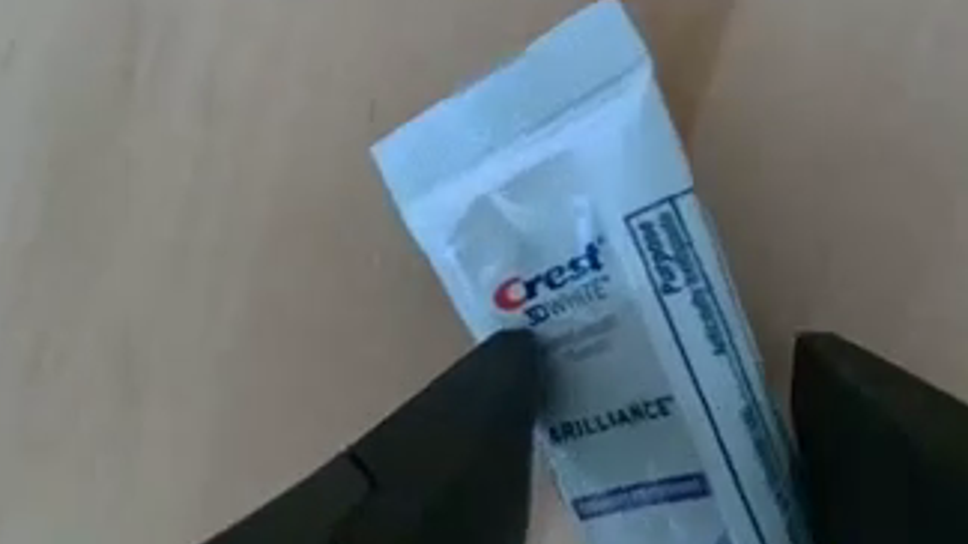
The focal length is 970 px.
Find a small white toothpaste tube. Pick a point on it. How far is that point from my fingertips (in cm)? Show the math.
Where the fingertips would meet: pixel (671, 384), depth: about 11.0 cm
Small white toothpaste tube: pixel (536, 174), depth: about 9.6 cm
Forward = object depth - fingertip depth = 9.6 - 11.0 = -1.4 cm
Right of the fingertips: about -1.5 cm
Down from the fingertips: about -2.3 cm
Distance = sqrt(forward^2 + right^2 + down^2) = sqrt((-1.4)^2 + (-1.5)^2 + (-2.3)^2) = 3.1 cm
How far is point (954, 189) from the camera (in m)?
0.111
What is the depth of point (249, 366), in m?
0.116
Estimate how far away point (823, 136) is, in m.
0.111
